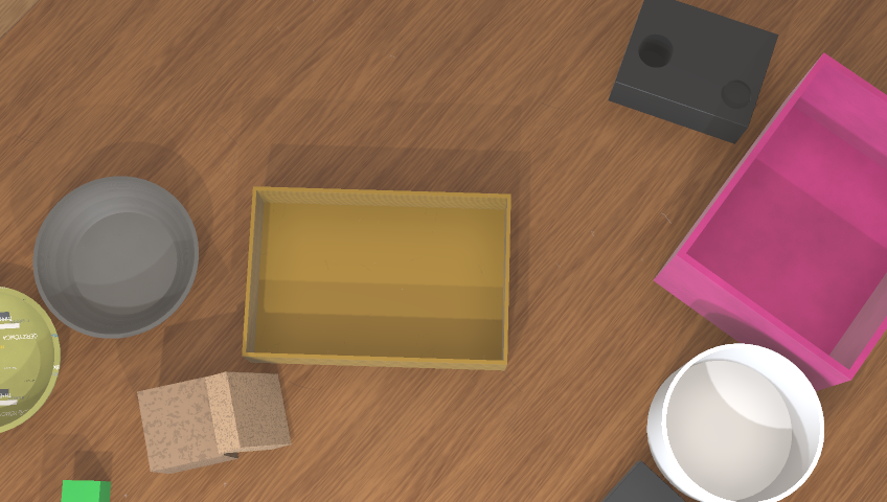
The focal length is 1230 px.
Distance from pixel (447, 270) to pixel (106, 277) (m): 0.306
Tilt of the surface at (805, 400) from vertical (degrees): 1
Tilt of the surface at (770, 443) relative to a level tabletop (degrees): 0
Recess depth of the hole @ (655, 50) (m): 0.041
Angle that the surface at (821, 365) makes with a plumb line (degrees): 1
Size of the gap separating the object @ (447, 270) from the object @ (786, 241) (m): 0.132
